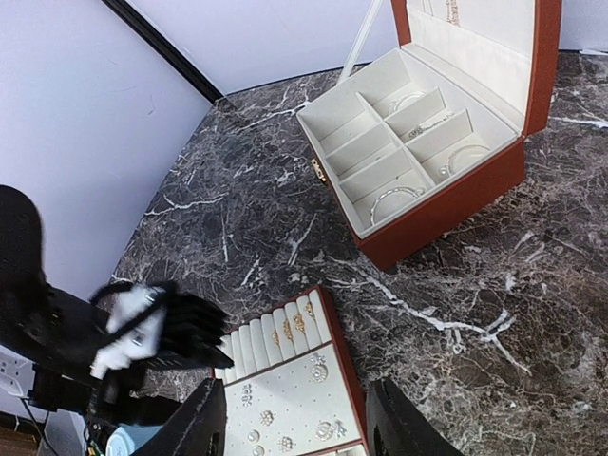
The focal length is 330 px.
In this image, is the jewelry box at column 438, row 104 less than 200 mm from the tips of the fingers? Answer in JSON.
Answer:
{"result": false}
